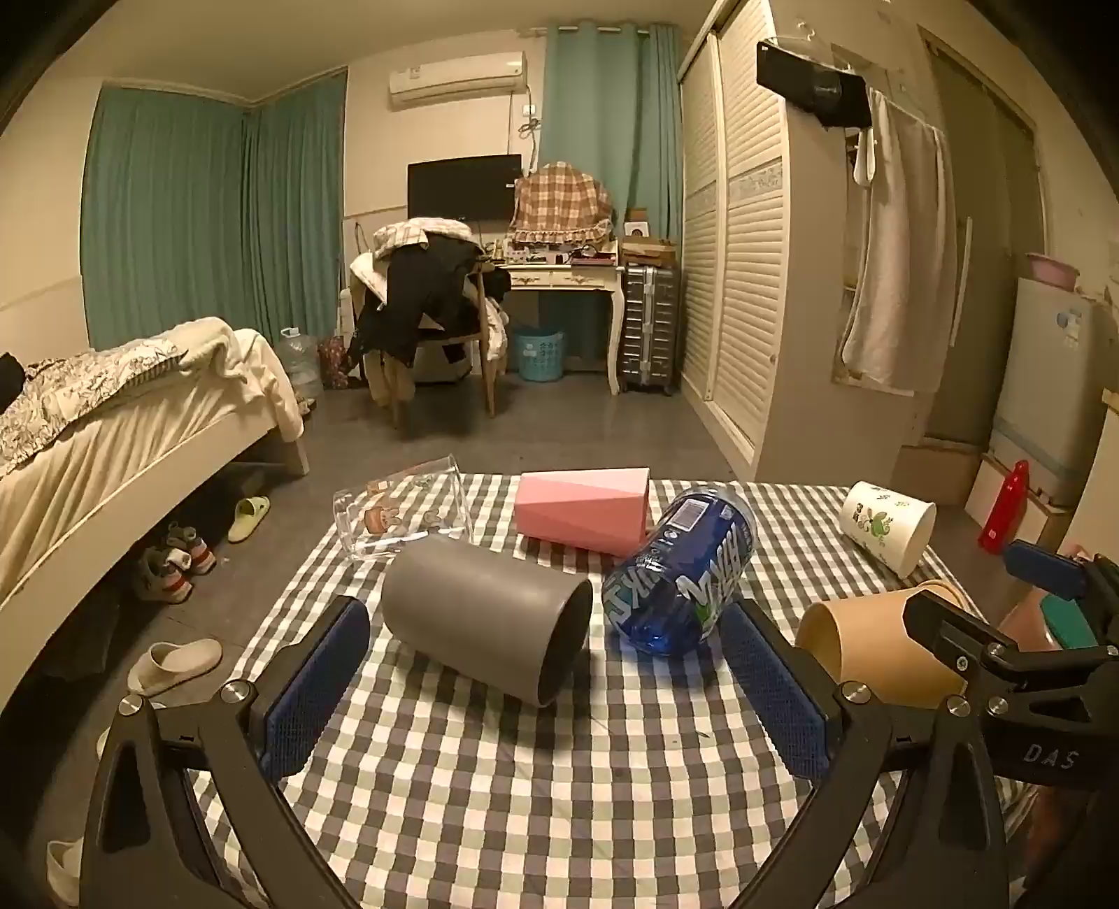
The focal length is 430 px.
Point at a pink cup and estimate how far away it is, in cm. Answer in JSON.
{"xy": [581, 511], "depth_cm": 30.4}
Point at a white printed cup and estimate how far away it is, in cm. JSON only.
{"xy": [889, 525], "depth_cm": 27.1}
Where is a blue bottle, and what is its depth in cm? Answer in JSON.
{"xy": [682, 574], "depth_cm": 21.0}
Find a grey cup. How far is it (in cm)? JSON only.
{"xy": [487, 616], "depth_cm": 19.1}
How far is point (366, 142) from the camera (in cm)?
211.1
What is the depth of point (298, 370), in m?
2.249
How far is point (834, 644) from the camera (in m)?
0.183
